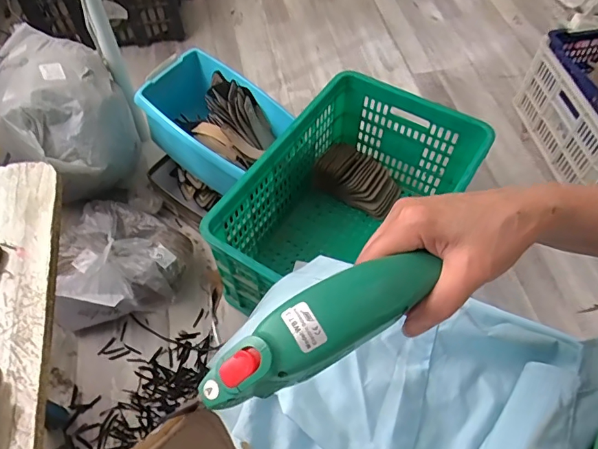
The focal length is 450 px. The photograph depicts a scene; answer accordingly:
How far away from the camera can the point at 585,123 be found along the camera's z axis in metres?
1.105

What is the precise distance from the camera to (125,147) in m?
1.057

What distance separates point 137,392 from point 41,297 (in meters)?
0.547

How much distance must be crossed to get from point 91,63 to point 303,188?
56.5 cm

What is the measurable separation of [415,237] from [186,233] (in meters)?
0.939

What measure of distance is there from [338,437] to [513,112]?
1.256 m

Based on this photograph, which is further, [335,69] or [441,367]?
[335,69]

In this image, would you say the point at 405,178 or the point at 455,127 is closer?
the point at 455,127

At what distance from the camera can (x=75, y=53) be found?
998mm

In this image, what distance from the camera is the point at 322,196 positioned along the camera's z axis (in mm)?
1178

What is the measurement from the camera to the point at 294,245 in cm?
111.5

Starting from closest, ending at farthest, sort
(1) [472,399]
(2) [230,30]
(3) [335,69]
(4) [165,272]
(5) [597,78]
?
(1) [472,399], (4) [165,272], (5) [597,78], (3) [335,69], (2) [230,30]

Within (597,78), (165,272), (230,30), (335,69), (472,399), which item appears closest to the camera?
(472,399)

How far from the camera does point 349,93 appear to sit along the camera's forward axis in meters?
1.077

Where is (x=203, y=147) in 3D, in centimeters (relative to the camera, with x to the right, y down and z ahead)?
(-20.2, -16.2, 94.9)

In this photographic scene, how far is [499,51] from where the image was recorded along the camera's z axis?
154.2 centimetres

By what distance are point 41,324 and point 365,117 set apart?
2.898 ft

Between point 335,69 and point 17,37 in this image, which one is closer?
point 17,37

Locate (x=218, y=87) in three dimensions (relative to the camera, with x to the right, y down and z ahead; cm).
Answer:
(-19.1, -32.2, 106.8)

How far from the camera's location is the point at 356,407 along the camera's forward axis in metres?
0.391

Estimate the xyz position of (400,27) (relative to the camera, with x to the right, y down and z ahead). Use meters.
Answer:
(0.357, -0.691, 1.625)

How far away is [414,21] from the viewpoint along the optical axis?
1639mm

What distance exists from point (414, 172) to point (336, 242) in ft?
0.872
